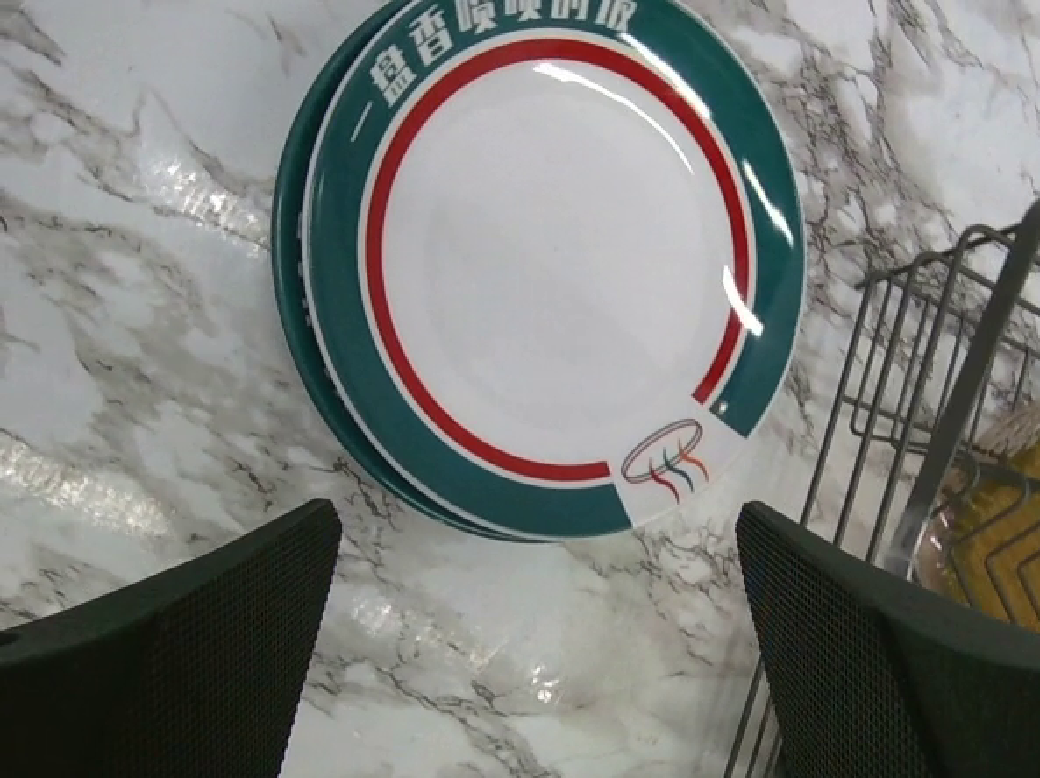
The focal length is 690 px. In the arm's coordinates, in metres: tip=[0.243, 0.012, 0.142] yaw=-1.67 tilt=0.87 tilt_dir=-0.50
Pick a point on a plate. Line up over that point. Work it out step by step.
Plate: pixel (555, 223)
Where the gripper would land: (435, 461)
Gap right in the picture ≈ 0.050 m
Gap up in the picture ≈ 0.083 m
Picture right, in the arm's axes = (cos(yaw), sin(yaw)) = (cos(-1.67), sin(-1.67)) = (-0.099, -0.995)
Picture up, in the arm's axes = (-sin(yaw), cos(yaw)) = (0.995, -0.099)
Move = gap right × picture right + gap up × picture up = 0.050 × (-0.099, -0.995) + 0.083 × (0.995, -0.099) = (0.078, -0.058) m
Target = tip + move = (0.243, 0.012) + (0.078, -0.058) = (0.321, -0.046) m
Length of the move = √(0.078² + (-0.058)²) = 0.097 m
Already lined up (within 0.02 m)? 0.097 ≥ 0.02, so no
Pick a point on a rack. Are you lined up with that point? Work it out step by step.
Rack: pixel (921, 403)
Where the gripper would land: (435, 461)
Gap right in the picture ≈ 0.282 m
Gap up in the picture ≈ 0.009 m
Picture right, in the arm's axes = (cos(yaw), sin(yaw)) = (cos(-1.67), sin(-1.67)) = (-0.099, -0.995)
Picture up, in the arm's axes = (-sin(yaw), cos(yaw)) = (0.995, -0.099)
Move = gap right × picture right + gap up × picture up = 0.282 × (-0.099, -0.995) + 0.009 × (0.995, -0.099) = (-0.019, -0.281) m
Target = tip + move = (0.243, 0.012) + (-0.019, -0.281) = (0.224, -0.269) m
Length of the move = √((-0.019)² + (-0.281)²) = 0.282 m
Lined up (within 0.02 m)? 0.282 ≥ 0.02, so no
